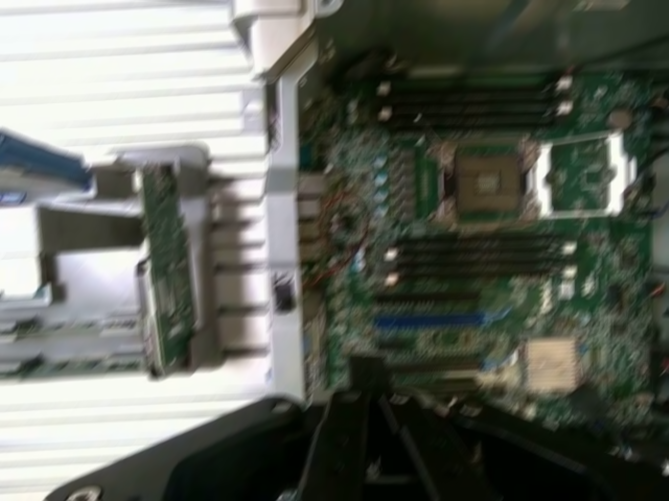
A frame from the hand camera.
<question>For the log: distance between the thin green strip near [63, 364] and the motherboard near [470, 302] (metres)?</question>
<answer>approx. 0.367 meters</answer>
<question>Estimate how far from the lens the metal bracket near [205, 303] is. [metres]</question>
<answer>approx. 0.378 meters</answer>
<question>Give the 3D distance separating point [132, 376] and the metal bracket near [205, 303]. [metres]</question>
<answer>approx. 0.102 meters</answer>
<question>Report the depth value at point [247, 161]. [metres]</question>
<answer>approx. 0.379 meters</answer>
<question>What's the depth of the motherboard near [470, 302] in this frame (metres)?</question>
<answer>approx. 0.359 meters</answer>
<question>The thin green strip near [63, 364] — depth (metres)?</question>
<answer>approx. 0.366 meters</answer>
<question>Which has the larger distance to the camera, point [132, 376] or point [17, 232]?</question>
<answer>point [132, 376]</answer>
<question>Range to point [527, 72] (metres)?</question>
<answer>approx. 0.345 meters</answer>
